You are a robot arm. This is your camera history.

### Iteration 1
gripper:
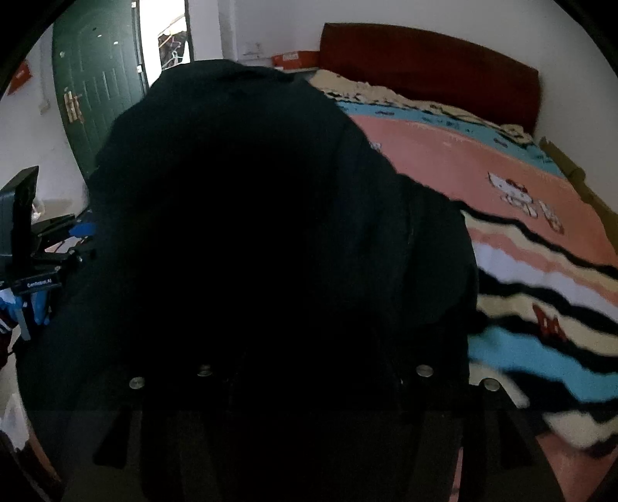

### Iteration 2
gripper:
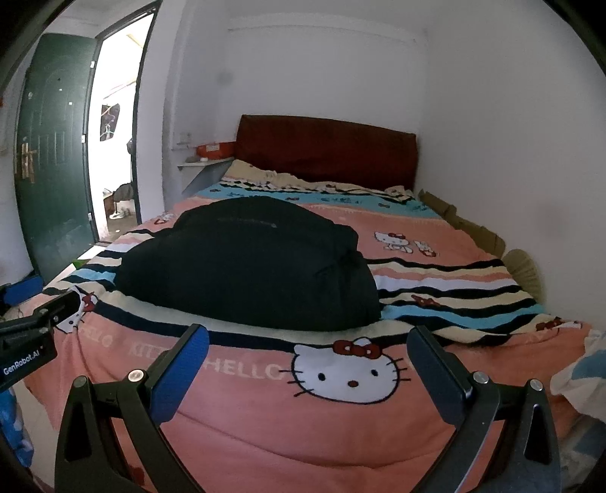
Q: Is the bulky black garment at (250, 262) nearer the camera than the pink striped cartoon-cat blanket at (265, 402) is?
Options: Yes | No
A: No
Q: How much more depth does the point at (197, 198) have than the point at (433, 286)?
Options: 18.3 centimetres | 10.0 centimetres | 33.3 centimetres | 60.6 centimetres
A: 60.6 centimetres
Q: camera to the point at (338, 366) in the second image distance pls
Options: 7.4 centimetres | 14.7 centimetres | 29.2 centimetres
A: 29.2 centimetres
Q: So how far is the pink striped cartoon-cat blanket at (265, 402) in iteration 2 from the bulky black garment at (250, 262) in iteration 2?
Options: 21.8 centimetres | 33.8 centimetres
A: 21.8 centimetres
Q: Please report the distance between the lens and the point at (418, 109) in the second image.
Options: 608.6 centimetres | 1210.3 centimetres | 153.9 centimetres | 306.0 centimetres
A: 153.9 centimetres
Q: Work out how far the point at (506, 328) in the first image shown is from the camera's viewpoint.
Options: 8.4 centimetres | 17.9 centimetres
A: 17.9 centimetres
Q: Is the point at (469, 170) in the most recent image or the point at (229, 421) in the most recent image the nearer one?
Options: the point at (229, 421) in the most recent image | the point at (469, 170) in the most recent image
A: the point at (229, 421) in the most recent image
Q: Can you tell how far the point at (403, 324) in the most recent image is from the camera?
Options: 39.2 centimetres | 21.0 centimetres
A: 39.2 centimetres
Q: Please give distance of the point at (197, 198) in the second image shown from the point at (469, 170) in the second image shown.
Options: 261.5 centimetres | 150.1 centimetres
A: 150.1 centimetres
